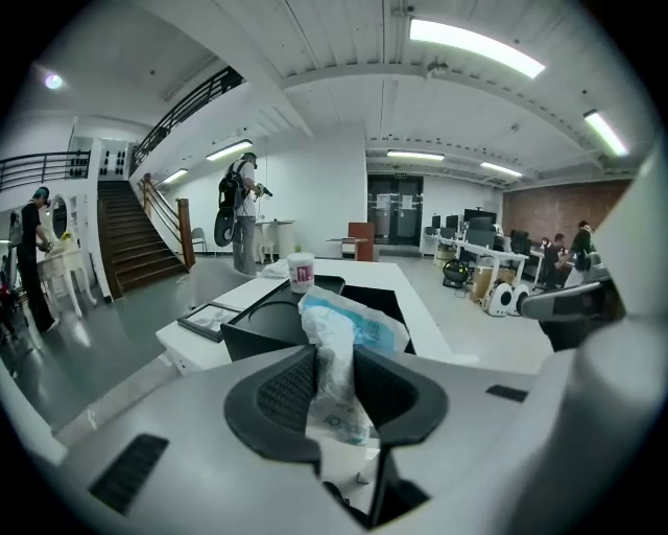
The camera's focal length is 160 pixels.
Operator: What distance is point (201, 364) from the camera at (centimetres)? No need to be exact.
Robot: 20 centimetres
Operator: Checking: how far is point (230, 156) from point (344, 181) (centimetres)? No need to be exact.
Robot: 290 centimetres
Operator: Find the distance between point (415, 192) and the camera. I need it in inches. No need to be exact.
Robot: 165 inches
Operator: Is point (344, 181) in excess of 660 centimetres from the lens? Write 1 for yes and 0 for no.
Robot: 0
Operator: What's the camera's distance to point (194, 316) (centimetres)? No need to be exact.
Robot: 30 centimetres
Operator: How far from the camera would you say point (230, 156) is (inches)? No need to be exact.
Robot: 115 inches
